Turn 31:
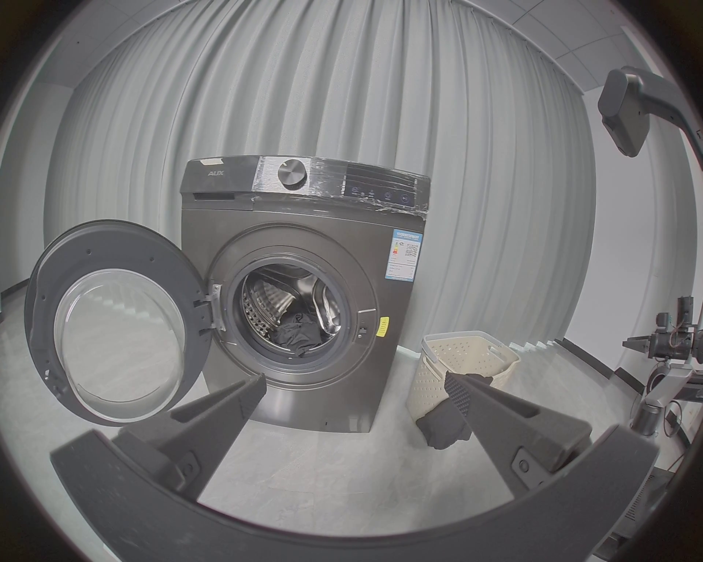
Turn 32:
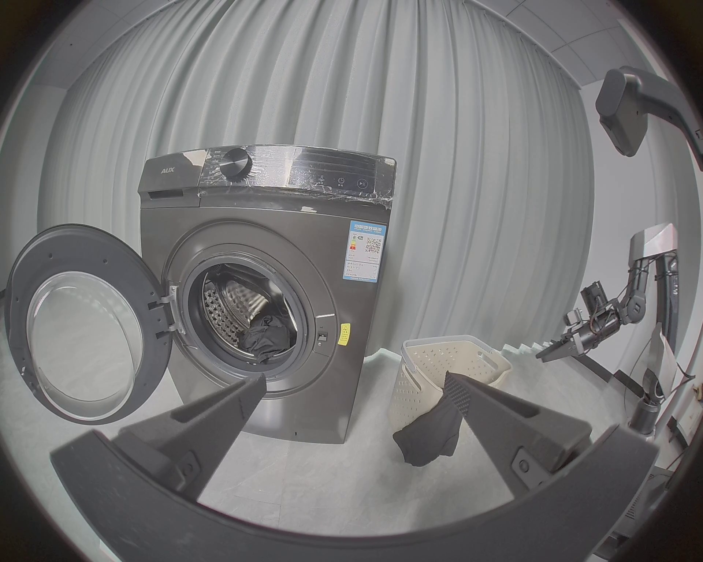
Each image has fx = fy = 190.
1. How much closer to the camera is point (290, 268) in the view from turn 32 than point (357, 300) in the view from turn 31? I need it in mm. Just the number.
82
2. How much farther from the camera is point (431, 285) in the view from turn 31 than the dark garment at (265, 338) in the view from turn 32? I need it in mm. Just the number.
512
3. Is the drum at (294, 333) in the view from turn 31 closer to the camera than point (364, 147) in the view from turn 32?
yes
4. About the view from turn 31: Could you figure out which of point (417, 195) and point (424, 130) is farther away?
point (424, 130)
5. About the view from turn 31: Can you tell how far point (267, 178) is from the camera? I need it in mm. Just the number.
346
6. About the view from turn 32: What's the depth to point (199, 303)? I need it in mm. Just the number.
422
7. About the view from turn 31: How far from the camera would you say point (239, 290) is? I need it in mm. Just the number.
451
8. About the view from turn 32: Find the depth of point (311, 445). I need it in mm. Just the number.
514
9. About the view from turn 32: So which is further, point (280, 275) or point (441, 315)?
point (441, 315)
